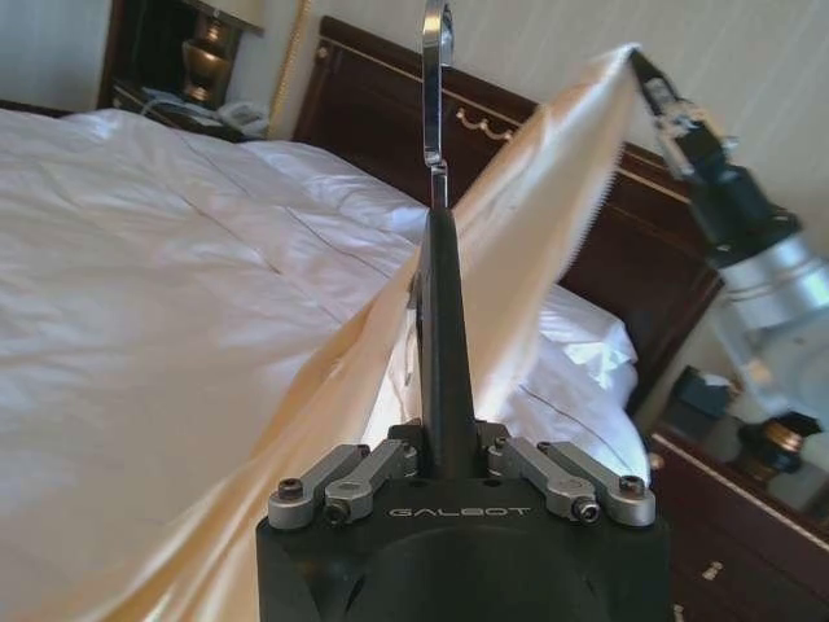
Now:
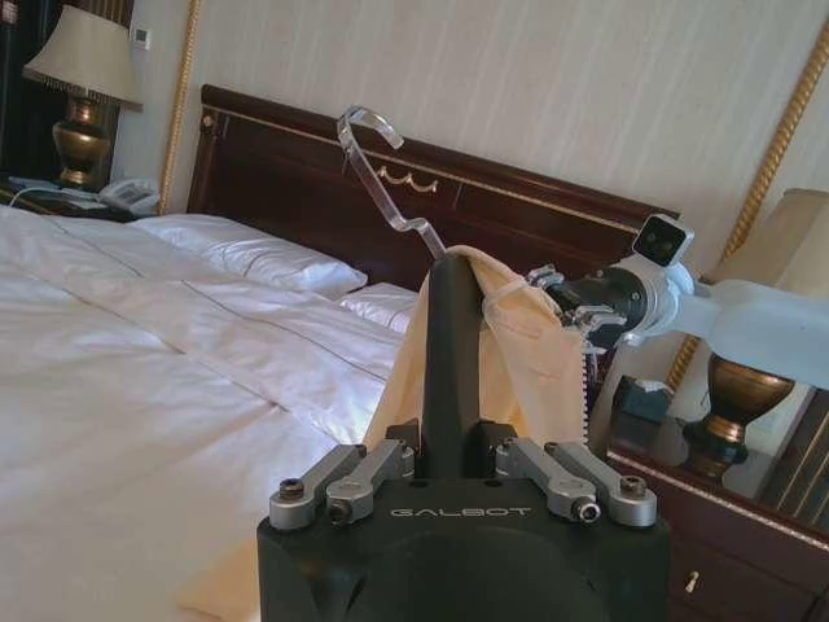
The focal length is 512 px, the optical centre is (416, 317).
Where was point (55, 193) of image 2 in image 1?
[179, 107]
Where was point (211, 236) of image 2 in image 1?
[312, 166]
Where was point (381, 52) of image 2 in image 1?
[502, 0]
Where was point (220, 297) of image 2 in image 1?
[316, 227]
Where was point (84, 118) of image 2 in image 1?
[212, 37]
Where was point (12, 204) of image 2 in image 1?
[143, 113]
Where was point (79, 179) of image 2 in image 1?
[200, 95]
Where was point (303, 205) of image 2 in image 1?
[401, 147]
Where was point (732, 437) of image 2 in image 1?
[788, 446]
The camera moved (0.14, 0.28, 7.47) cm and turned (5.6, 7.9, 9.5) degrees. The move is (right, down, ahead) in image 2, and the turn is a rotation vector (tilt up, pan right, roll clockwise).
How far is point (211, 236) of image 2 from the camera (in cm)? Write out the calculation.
In image 1: (312, 166)
Lens distortion: small
Without the rotation = (312, 166) rotated by (-5.6, -7.9, -9.5) degrees = (219, 239)
Disparity in x = 219 − 211 = 8 px, too small to triangulate
Depth by eye ≈ 186.5 cm
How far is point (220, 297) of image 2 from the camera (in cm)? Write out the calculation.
In image 1: (316, 227)
Lens distortion: small
Without the rotation = (316, 227) rotated by (-5.6, -7.9, -9.5) degrees = (232, 299)
Disparity in x = 232 − 220 = 12 px
Pixels from centre = 232 − 416 = -184 px
Depth = (focal length × move right − pixels from centre × move ahead) ÷ disparity = (512 × 0.14 − (-184) × 7.47) ÷ 12 = (71.68 − (-1374.48)) ÷ 12 = 1446.16 ÷ 12 = 120.5 cm
